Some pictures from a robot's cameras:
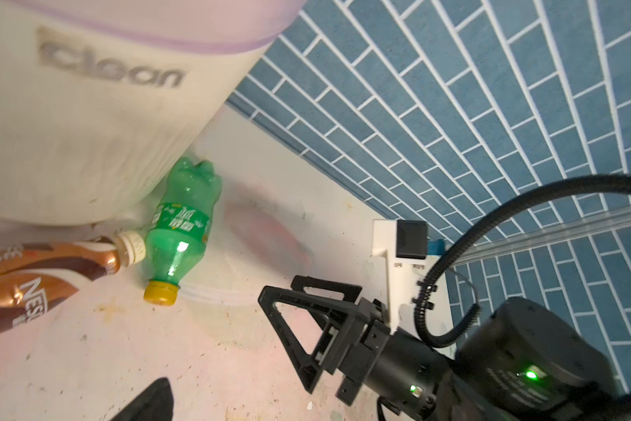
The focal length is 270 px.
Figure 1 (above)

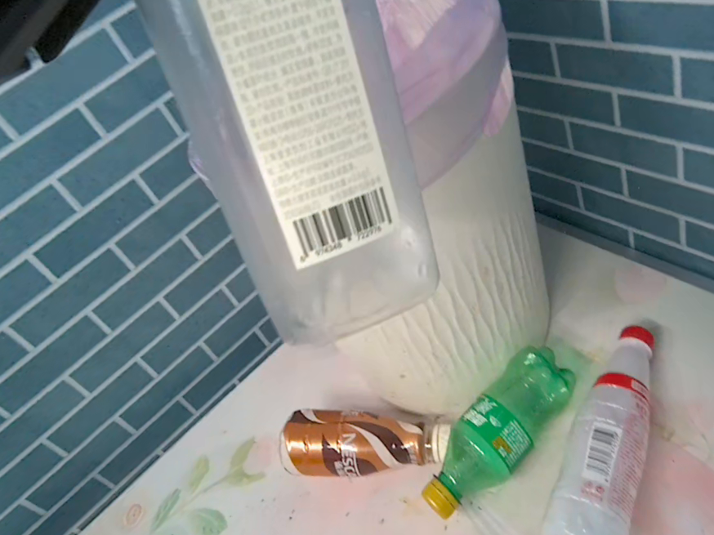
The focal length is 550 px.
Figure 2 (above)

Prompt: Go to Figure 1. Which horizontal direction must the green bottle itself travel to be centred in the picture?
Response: Right

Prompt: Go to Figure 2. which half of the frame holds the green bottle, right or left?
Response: Right

